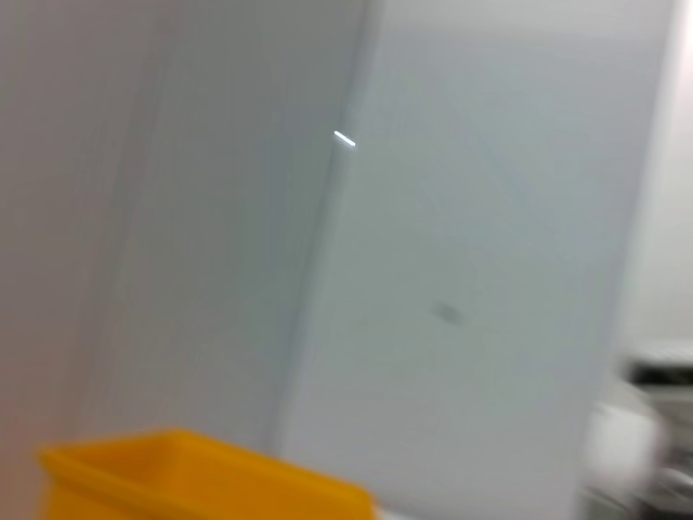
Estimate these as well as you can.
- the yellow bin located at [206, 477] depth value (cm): 54.9
